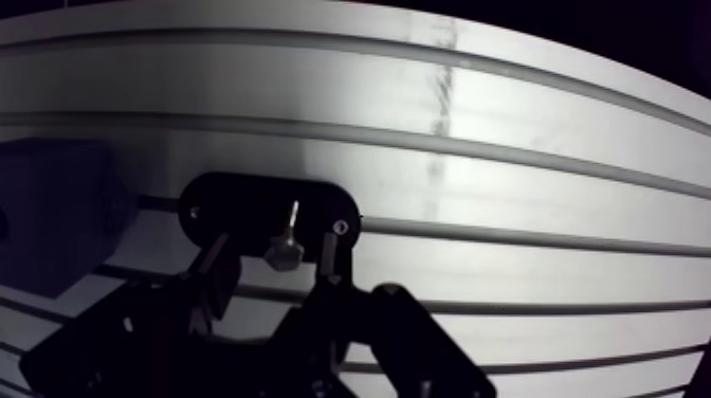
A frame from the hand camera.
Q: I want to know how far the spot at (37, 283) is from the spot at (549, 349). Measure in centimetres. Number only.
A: 33.0
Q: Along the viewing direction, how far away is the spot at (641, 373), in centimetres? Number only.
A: 27.6
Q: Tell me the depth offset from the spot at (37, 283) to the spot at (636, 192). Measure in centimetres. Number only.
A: 7.2
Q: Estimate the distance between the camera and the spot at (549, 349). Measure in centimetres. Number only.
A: 26.0
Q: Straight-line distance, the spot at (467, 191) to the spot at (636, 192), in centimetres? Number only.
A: 13.3
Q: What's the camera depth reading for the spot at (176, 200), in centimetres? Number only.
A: 23.0
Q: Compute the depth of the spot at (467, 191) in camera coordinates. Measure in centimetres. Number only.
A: 22.9
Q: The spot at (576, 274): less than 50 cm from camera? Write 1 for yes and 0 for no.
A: 1
